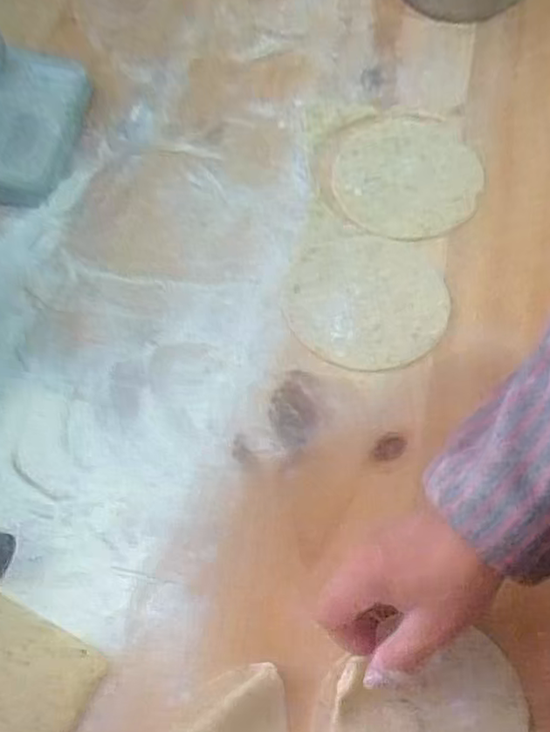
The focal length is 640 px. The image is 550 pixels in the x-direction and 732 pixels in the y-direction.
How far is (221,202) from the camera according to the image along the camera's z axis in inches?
24.53

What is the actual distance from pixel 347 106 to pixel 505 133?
0.485 ft

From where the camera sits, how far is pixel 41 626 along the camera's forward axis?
1.386ft

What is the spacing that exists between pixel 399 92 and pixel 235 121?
15.8 centimetres

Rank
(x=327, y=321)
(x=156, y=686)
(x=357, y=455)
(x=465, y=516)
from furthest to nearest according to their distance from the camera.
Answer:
1. (x=327, y=321)
2. (x=357, y=455)
3. (x=156, y=686)
4. (x=465, y=516)

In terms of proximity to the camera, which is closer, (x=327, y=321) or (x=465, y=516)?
(x=465, y=516)

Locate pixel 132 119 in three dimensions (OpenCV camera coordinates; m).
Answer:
(-0.129, -0.213, 0.687)

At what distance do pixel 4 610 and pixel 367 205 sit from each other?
1.461 feet

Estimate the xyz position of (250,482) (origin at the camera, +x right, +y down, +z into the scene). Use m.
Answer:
(-0.018, 0.090, 0.477)

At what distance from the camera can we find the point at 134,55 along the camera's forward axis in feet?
2.423

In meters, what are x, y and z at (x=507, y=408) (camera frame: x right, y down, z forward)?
(0.124, 0.025, 0.340)

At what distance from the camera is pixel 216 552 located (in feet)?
1.466

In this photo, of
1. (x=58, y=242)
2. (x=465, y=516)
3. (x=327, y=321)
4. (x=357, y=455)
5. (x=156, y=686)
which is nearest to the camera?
(x=465, y=516)

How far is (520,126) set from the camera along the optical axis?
65.4cm

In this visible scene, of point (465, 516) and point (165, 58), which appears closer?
point (465, 516)

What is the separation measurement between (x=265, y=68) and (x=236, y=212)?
0.607 feet

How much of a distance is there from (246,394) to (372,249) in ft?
0.565

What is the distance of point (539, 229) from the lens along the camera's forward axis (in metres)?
0.594

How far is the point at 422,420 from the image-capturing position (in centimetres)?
49.0

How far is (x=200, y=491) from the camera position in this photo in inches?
18.67

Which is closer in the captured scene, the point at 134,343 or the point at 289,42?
the point at 134,343

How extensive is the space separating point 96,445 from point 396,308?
265 millimetres

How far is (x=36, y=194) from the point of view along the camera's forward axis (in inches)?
25.41
